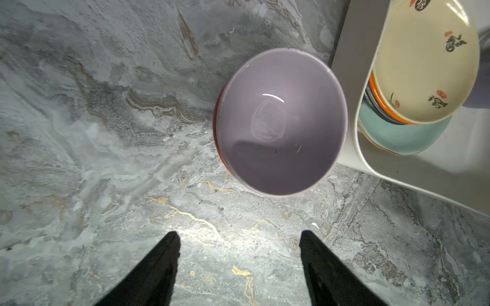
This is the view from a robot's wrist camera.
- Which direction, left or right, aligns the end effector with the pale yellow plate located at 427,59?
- Right, no doubt.
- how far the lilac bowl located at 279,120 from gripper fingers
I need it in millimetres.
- Around 134 mm, I'd say.
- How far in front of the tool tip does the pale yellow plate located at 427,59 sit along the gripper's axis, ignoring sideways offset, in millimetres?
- About 181 mm along the axis.
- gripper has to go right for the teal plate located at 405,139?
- yep
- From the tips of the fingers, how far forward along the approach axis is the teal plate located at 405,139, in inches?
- About 6.1 in, forward only.
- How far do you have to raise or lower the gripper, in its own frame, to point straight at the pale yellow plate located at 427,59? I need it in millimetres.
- You'd move 80 mm up.
